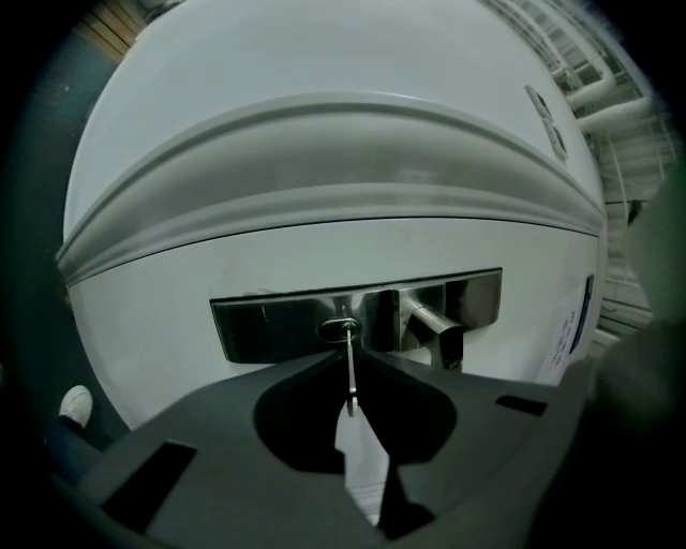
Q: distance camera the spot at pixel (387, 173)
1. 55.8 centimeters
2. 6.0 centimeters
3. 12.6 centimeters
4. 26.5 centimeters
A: 3
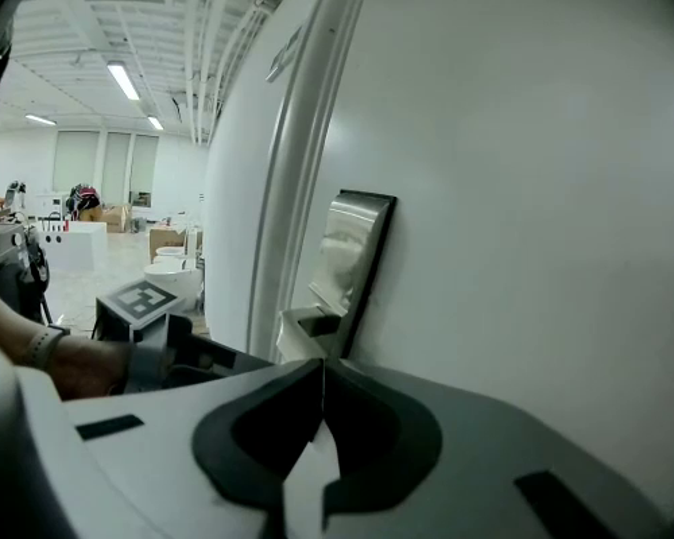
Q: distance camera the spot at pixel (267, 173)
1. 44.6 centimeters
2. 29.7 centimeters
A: 2
